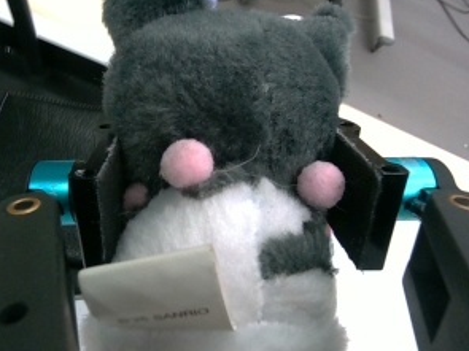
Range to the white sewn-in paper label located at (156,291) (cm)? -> 6.7 centimeters.
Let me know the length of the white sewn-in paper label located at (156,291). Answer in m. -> 0.027 meters.
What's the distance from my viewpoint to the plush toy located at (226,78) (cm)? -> 8.7 centimeters.
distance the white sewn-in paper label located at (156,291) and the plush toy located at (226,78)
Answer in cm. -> 5.2 centimeters.
